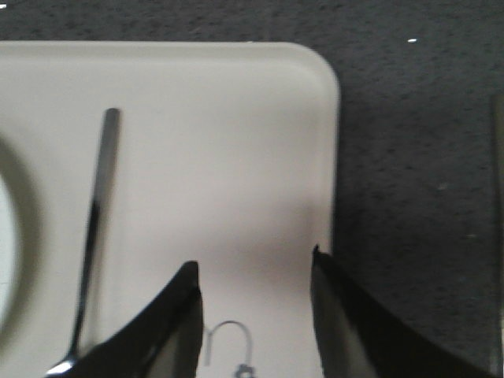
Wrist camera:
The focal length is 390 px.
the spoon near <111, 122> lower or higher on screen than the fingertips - higher
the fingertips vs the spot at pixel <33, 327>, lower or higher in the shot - higher
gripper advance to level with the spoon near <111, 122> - 13 cm
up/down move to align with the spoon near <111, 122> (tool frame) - up by 2 cm
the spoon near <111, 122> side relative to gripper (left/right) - left
